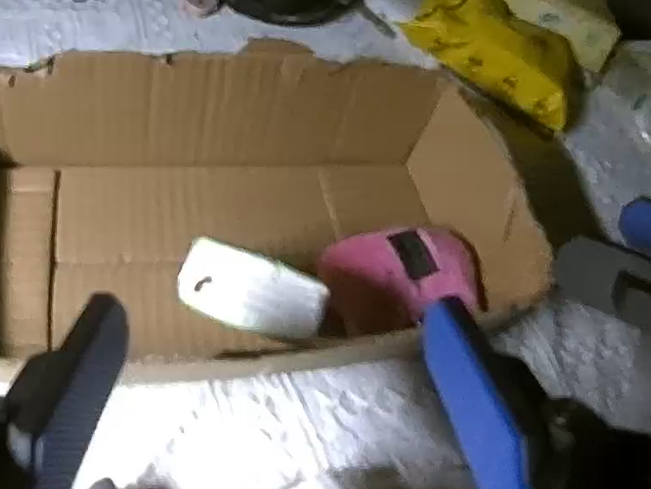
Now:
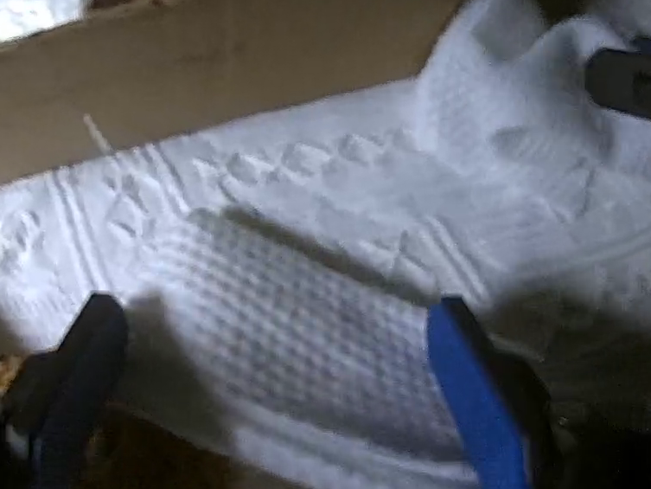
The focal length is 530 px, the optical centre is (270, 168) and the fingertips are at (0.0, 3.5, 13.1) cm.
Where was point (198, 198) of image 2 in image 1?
[318, 422]
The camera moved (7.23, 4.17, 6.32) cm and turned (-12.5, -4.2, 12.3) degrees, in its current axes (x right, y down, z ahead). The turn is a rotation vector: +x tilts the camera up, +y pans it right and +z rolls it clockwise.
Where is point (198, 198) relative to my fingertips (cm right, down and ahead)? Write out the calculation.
In image 1: (318, 422)
Lens distortion: noticeable, but triangulation still works here
Corrected for the turn = (318, 422) rotated by (12.5, 4.2, -12.3) degrees = (391, 276)
Shift in x = 391 − 198 = 193 px
Pixels from centre = 391 − 270 = 121 px
Depth = (focal length × move right − pixels from centre × move ahead) / shift = (530 × 7.23 − 121 × 6.32) / 193 = (3831.9 − 764.72) / 193 = 3067.18 / 193 = 15.9 cm
Right of the camera = (x − centre x) × depth / focal length = (198 − 270) × 15.9 / 530 = -2.2 cm
Down from the camera = (y − centre y) × depth / focal length = (198 − 168) × 15.9 / 530 = 0.9 cm
From the fingertips = (right, down, depth) − fingertips = (-2.2, 0.9, 15.9) − (0.0, 3.5, 13.1) = (-2.2, -2.6, 2.8) cm
Between the fingers? no
